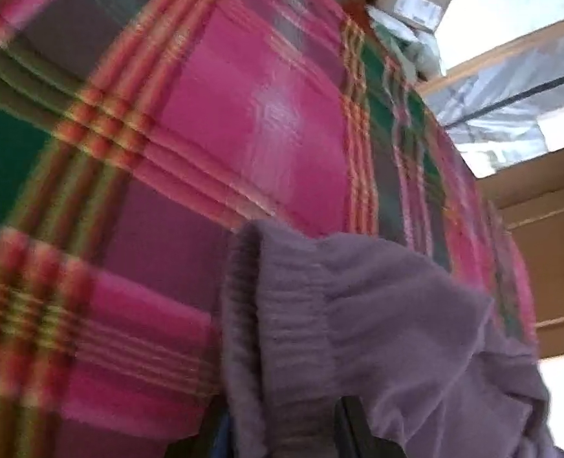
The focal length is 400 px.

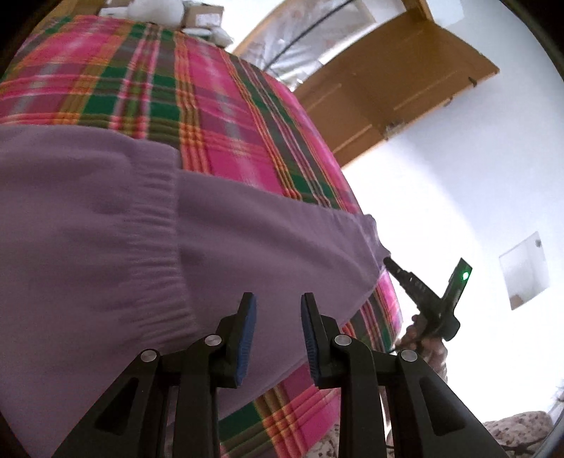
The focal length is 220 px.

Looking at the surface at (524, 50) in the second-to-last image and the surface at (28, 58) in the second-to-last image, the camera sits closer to the surface at (28, 58) in the second-to-last image.
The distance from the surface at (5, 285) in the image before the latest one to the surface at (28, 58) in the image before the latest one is 8 centimetres.
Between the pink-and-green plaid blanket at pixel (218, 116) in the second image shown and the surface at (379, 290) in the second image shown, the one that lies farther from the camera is the surface at (379, 290) in the second image shown.
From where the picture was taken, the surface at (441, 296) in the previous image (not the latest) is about 17 centimetres away.
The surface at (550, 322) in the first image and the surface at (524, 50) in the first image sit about 101 centimetres from each other.
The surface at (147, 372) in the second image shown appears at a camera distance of 6 centimetres.
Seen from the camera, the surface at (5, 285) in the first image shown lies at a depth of 9 centimetres.
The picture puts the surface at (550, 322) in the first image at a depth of 127 centimetres.
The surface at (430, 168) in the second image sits 118 centimetres from the camera.
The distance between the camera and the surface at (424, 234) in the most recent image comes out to 129 centimetres.
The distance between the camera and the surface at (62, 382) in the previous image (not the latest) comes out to 9 centimetres.
